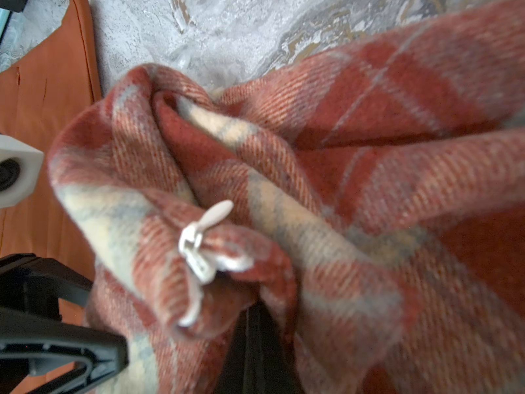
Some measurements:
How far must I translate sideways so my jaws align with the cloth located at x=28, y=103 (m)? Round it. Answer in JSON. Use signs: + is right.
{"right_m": -0.28}
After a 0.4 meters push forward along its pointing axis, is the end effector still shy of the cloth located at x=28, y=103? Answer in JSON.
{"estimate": false}
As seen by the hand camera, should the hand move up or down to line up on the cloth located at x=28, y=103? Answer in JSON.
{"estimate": "up"}
